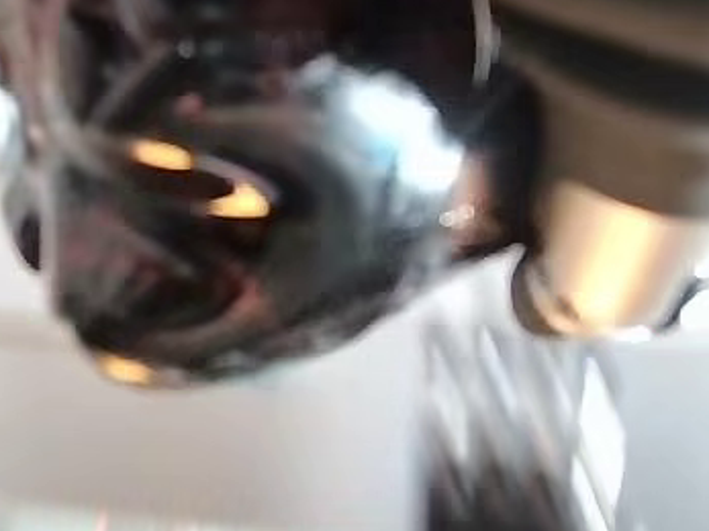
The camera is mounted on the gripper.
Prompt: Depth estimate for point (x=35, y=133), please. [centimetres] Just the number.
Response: 7.6

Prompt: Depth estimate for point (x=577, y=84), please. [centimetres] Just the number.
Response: 7.0

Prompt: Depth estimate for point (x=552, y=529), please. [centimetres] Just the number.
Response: 18.7

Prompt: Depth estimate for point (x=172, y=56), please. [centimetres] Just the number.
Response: 6.5

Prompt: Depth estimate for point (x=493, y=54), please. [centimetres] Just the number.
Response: 7.6

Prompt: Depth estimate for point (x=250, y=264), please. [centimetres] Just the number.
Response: 7.9

